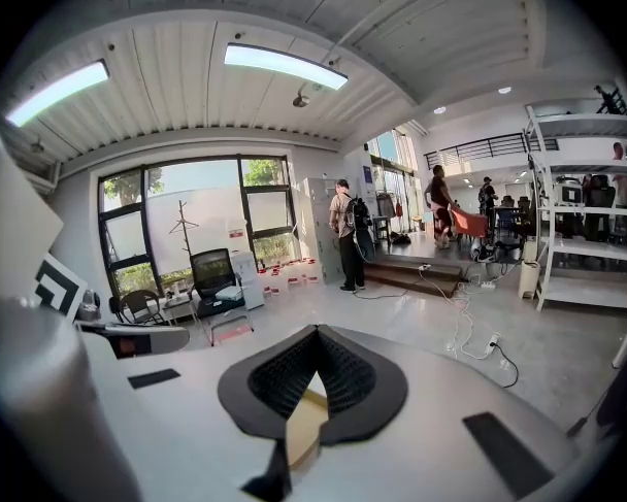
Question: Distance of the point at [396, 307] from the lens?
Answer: Approximately 1.544 m.

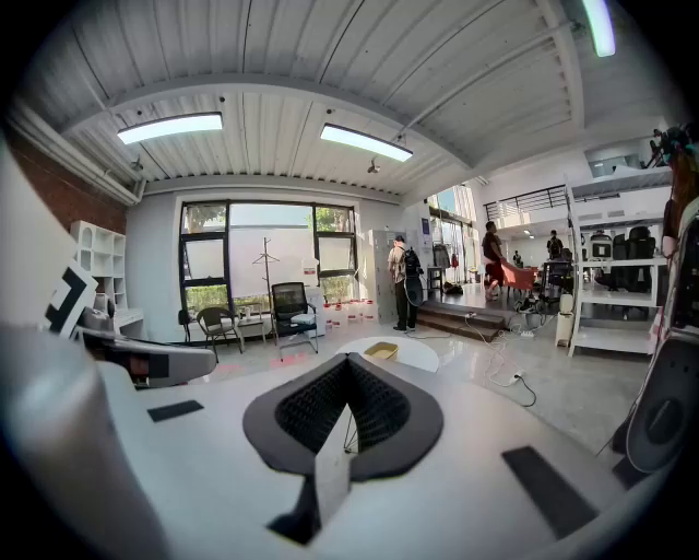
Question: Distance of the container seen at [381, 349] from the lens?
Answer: Approximately 0.737 m.

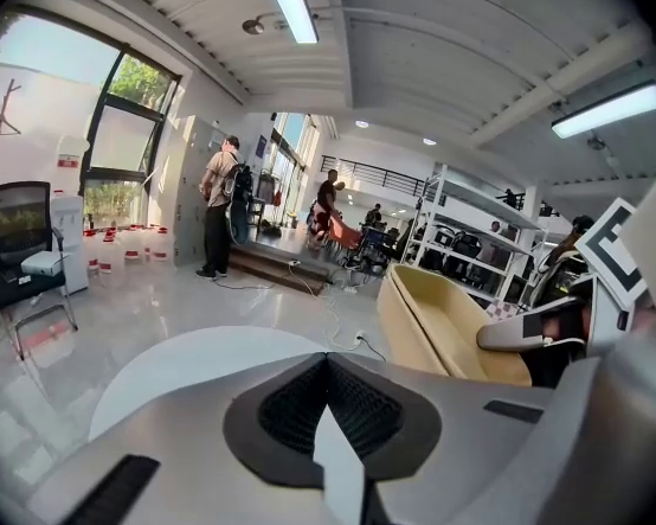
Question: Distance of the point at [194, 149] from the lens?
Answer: Approximately 1.542 m.

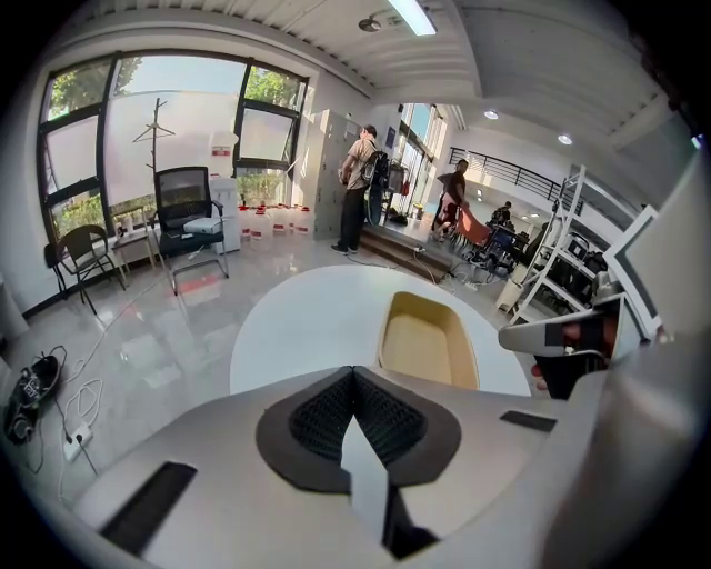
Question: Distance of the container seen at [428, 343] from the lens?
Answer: Approximately 0.225 m.

